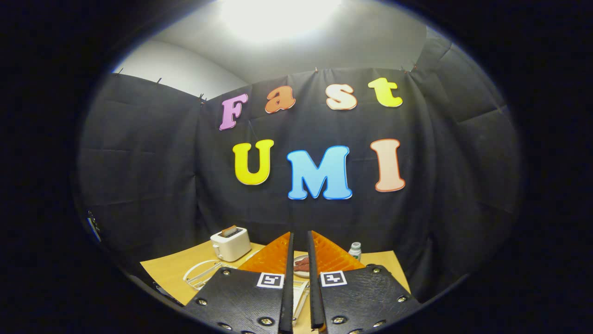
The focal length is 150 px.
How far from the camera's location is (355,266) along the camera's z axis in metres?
0.077

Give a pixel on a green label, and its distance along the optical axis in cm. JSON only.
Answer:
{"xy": [355, 250], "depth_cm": 47.6}

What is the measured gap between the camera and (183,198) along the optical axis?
0.916 meters

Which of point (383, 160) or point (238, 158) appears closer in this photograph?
point (383, 160)

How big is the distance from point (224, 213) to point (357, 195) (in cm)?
88.0

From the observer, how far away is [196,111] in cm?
103.8

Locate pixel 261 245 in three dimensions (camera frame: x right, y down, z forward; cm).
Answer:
(-24.5, 52.9, 84.4)

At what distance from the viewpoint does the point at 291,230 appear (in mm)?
823

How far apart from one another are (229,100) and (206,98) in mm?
474

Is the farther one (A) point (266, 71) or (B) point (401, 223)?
(A) point (266, 71)

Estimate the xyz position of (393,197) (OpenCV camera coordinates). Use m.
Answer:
(0.479, 0.146, 0.669)

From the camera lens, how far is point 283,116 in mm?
896

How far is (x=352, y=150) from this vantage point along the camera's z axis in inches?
29.95

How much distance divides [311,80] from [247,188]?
0.946 meters

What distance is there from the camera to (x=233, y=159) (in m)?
0.968

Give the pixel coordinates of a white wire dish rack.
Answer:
(202,273)

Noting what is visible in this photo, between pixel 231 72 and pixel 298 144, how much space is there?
217.4 centimetres

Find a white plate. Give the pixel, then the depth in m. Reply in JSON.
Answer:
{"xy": [301, 272], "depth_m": 0.528}

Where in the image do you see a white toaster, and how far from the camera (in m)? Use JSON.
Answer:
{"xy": [230, 243], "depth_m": 0.617}

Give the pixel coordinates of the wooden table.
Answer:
(176, 269)

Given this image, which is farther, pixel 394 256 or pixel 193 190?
pixel 193 190

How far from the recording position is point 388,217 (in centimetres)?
66.7
